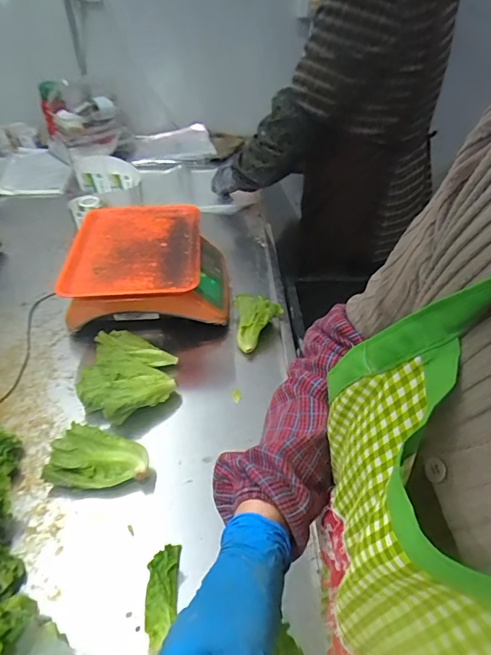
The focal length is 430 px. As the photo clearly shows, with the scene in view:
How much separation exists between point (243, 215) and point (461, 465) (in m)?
1.053

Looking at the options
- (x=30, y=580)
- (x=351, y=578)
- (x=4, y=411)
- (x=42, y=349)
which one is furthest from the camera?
(x=42, y=349)

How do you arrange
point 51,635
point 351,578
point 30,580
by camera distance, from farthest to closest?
1. point 30,580
2. point 51,635
3. point 351,578

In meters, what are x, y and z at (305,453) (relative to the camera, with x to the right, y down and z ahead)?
(0.047, 0.098, 0.335)

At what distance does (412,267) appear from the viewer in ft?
1.060

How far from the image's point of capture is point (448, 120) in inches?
38.92

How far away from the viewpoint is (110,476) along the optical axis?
56.8cm

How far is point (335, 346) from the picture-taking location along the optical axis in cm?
40.1

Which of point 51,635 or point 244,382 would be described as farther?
point 244,382

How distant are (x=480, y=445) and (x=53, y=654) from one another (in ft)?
1.435

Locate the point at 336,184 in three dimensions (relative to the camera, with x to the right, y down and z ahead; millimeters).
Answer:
(204, -321, 964)

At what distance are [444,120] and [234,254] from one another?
57.0 cm

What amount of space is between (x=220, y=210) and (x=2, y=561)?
37.03 inches

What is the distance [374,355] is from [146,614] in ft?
1.324

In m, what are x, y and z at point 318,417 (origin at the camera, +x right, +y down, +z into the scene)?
(0.059, 0.073, 0.351)

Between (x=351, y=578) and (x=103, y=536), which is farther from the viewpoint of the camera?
(x=103, y=536)

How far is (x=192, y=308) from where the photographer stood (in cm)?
77.5

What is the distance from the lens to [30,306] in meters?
0.868

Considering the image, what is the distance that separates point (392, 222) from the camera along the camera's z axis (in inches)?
39.98

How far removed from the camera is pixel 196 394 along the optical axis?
2.359ft

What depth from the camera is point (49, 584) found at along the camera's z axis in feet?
1.623

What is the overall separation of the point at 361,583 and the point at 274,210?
1466 mm

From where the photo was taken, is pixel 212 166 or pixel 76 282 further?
pixel 212 166
